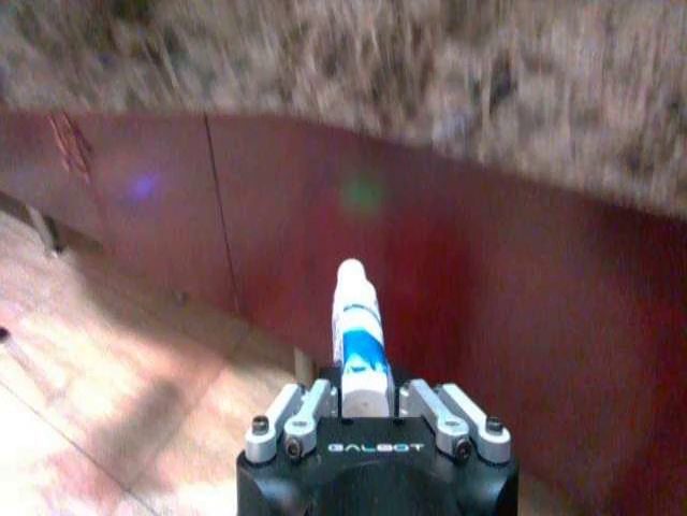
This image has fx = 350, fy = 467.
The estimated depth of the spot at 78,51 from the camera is 38.8 cm.
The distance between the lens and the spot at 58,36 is 37.8 cm.
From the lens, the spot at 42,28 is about 37.4 cm away.
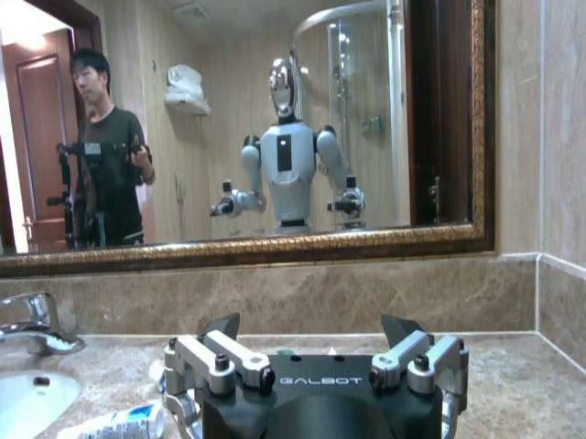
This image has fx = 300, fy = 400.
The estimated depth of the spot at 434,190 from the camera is 164.8 cm.
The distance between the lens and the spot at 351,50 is 266.9 cm.
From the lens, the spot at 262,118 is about 292.4 cm away.
